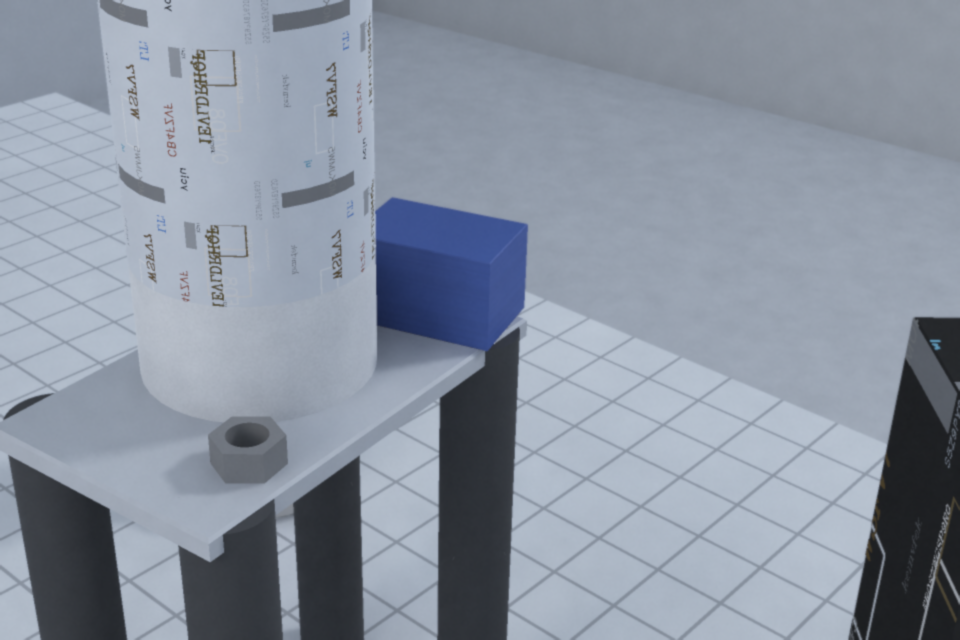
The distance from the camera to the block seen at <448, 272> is 0.44 m.
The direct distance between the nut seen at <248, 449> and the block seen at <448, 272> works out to 0.10 m.
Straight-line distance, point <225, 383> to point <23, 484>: 0.07 m.
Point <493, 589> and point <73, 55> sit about 3.02 m from each other.
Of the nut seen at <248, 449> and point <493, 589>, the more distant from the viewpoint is point <493, 589>.
